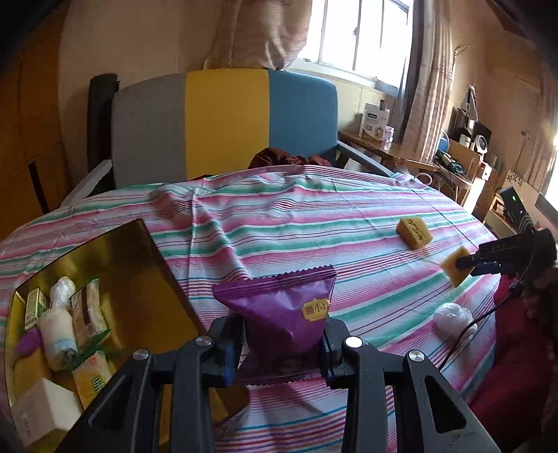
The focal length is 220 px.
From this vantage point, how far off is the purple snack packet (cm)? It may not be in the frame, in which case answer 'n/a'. About 8.4 cm
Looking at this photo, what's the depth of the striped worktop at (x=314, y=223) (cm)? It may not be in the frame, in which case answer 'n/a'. About 38.0 cm
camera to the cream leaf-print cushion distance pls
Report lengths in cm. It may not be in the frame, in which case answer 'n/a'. n/a
